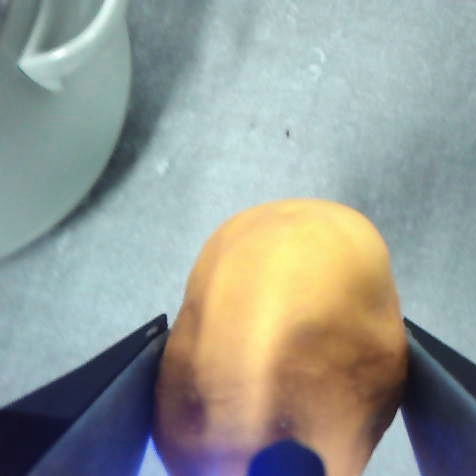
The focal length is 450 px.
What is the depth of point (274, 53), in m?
0.310
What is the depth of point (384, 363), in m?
0.100
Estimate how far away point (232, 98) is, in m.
0.308
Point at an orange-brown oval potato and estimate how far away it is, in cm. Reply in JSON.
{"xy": [286, 347], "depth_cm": 8.7}
